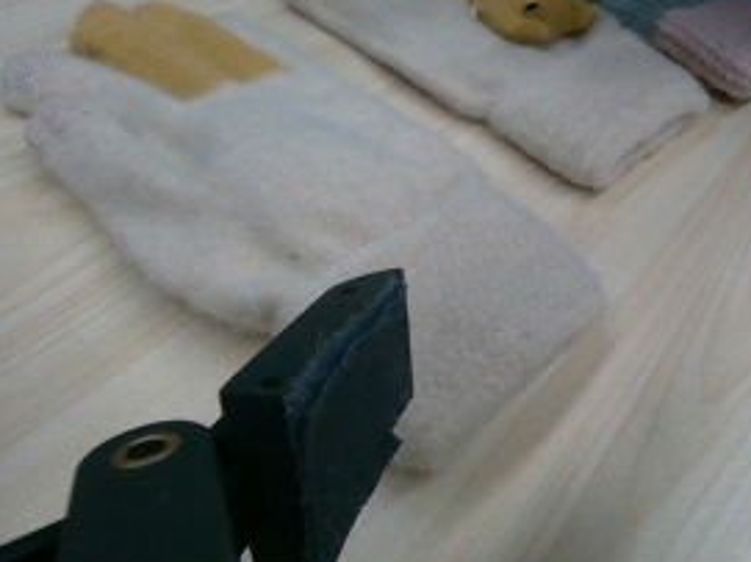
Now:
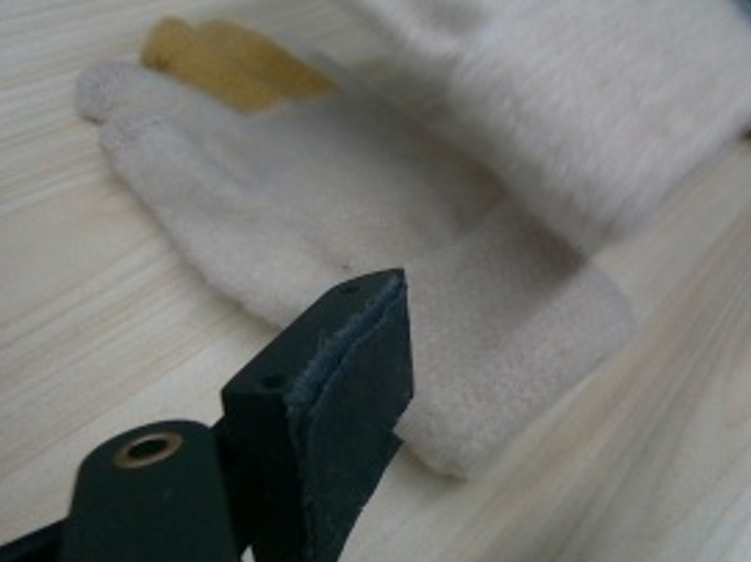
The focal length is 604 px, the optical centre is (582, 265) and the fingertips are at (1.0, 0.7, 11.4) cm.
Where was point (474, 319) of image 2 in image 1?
[433, 303]
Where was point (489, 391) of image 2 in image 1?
[449, 379]
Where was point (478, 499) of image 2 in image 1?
[445, 492]
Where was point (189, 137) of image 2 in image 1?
[123, 127]
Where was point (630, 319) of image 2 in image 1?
[600, 295]
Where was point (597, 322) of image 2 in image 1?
[563, 300]
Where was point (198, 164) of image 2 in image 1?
[132, 156]
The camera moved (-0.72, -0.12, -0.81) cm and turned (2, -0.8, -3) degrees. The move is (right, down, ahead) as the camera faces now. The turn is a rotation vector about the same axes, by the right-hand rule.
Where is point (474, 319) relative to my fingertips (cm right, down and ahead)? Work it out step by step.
Same point in image 1: (433, 303)
Lens distortion: small
With the camera's turn undone = (433, 303) rotated by (-2, 0.8, 3) degrees = (439, 316)
Parallax in x = 439 - 474 = -35 px
Pixels from centre = 439 - 582 = -143 px
Depth = (focal length × move right - pixels from centre × move ahead) / parallax = (604 × (-0.72) - (-143) × (-0.81)) / (-35) = (-434.88 - 115.83) / (-35) = -550.71 / (-35) = 15.7 cm
Right of the camera = (x - centre x) × depth / focal length = (474 - 582) × 15.7 / 604 = -2.8 cm
Down from the camera = (y - centre y) × depth / focal length = (319 - 265) × 15.7 / 604 = 1.4 cm
From the fingertips = (right, down, depth) - fingertips = (-2.8, 1.4, 15.7) - (1.0, 0.7, 11.4) = (-3.8, 0.7, 4.3) cm
If I closed now, would that point be between the fingertips? no
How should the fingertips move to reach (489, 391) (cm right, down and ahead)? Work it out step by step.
Same point in image 1: (449, 379)
Lens distortion: small
With the camera's turn undone = (449, 379) rotated by (-2, 0.8, 3) degrees = (451, 394)
Parallax in x = 451 - 489 = -38 px
Pixels from centre = 451 - 582 = -131 px
Depth = (focal length × move right - pixels from centre × move ahead) / parallax = (604 × (-0.72) - (-131) × (-0.81)) / (-38) = (-434.88 - 106.11) / (-38) = -540.99 / (-38) = 14.2 cm
Right of the camera = (x - centre x) × depth / focal length = (489 - 582) × 14.2 / 604 = -2.2 cm
Down from the camera = (y - centre y) × depth / focal length = (391 - 265) × 14.2 / 604 = 3.0 cm
From the fingertips = (right, down, depth) - fingertips = (-2.2, 3.0, 14.2) - (1.0, 0.7, 11.4) = (-3.2, 2.3, 2.8) cm
If I closed now, would that point be between the fingertips? no
